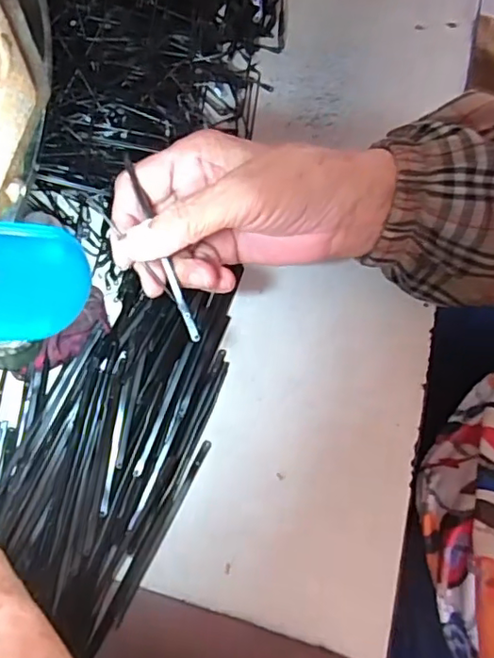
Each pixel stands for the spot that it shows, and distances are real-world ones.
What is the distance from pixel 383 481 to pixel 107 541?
147 millimetres

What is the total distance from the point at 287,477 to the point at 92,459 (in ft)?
0.34

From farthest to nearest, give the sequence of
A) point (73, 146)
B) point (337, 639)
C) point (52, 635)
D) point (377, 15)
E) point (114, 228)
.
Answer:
point (377, 15)
point (73, 146)
point (337, 639)
point (114, 228)
point (52, 635)

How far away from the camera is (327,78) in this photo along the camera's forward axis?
0.39 m

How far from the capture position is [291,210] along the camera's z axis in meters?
0.27

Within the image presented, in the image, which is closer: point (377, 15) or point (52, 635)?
point (52, 635)

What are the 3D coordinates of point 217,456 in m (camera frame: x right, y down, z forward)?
(-0.018, 0.068, 0.316)

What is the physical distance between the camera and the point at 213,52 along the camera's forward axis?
15.15 inches

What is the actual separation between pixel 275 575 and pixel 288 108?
28.9 cm

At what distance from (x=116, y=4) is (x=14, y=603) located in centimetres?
35.5

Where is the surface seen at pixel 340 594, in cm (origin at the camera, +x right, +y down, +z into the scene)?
(4.5, 13.2, 30.3)

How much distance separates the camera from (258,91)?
388 millimetres

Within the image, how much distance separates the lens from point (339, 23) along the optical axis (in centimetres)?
40.7

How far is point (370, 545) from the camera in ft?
1.01

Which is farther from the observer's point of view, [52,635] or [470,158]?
[470,158]

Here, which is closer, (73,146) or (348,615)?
(348,615)

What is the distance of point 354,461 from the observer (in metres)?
0.32

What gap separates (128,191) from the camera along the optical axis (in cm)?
27.8

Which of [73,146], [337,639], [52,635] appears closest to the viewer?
[52,635]

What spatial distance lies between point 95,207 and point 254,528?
0.21 m

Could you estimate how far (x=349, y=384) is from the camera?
33.4 centimetres

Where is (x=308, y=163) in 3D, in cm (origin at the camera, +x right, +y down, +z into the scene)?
(2.8, -8.0, 27.1)

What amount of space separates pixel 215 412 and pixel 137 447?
0.05 meters
